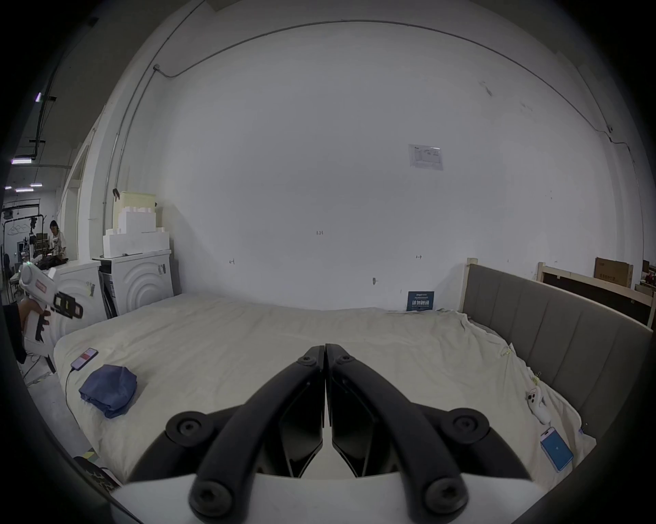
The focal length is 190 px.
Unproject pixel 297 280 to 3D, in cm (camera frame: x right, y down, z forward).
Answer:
(-19.8, 11.6, 122.8)

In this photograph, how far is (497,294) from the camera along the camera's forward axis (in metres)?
0.657

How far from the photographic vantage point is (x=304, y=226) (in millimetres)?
1181

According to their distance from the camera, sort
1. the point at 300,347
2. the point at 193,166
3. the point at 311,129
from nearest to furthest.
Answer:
the point at 300,347 < the point at 311,129 < the point at 193,166

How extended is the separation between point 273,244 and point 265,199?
0.995 feet

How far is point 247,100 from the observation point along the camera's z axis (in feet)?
3.629

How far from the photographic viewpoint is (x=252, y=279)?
1.276 metres

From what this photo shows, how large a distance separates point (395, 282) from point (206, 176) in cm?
159.3

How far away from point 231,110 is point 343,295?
1707 mm

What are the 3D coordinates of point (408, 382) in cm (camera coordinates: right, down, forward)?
(24.3, 36.8, 48.8)

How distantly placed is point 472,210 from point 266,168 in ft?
4.574

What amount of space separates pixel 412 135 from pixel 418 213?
524mm

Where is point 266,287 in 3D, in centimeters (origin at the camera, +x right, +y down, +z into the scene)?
(-42.0, 16.9, 126.6)

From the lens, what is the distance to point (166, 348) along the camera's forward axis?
55.1 centimetres

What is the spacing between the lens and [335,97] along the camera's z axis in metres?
1.026

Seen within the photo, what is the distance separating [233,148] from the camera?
1177 mm

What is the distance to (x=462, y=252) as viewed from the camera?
3.460ft

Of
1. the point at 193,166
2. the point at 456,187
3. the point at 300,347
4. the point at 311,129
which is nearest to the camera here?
the point at 300,347

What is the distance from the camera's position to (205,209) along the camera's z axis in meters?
1.273

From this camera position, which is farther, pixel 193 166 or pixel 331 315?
pixel 193 166

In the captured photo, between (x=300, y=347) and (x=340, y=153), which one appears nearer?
(x=300, y=347)

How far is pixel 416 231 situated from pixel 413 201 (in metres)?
0.186
